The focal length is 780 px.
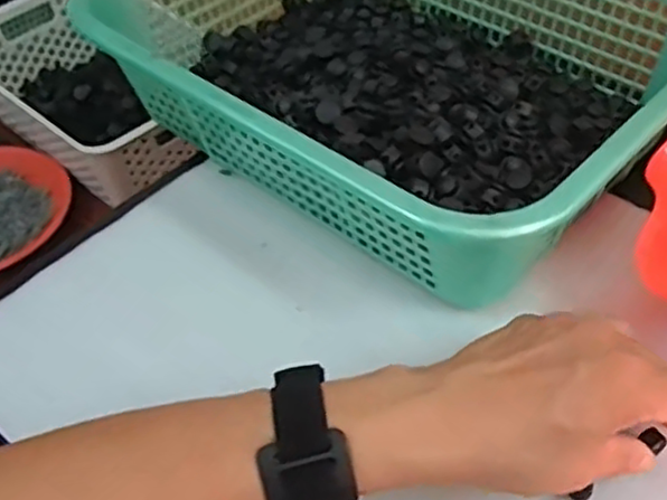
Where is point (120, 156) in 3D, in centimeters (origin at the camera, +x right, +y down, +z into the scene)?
(-20.9, -9.1, 80.1)

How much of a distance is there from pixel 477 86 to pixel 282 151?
17.9 centimetres

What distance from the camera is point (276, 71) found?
60.6 centimetres

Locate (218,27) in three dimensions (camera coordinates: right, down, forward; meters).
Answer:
(-0.090, -0.178, 0.654)

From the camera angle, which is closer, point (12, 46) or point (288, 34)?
point (288, 34)

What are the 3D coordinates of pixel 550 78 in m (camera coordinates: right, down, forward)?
(0.166, -0.128, 0.590)

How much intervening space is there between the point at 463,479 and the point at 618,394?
0.075m

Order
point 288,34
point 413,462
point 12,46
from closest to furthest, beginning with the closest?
point 413,462 < point 288,34 < point 12,46

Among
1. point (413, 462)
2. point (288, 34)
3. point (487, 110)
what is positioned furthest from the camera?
point (288, 34)

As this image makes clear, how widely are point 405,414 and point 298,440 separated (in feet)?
0.149

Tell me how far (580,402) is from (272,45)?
16.99 inches

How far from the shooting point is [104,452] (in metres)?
0.301

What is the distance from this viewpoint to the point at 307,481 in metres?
0.305

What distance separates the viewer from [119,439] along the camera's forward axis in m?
0.305

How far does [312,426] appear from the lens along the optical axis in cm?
31.0

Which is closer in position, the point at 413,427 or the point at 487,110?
the point at 413,427

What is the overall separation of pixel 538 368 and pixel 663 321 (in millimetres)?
176

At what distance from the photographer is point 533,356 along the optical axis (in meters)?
0.328

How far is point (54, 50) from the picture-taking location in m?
1.023

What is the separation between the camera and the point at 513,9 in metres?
0.639

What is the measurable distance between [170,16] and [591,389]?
1.489 feet

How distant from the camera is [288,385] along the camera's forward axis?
0.338 metres
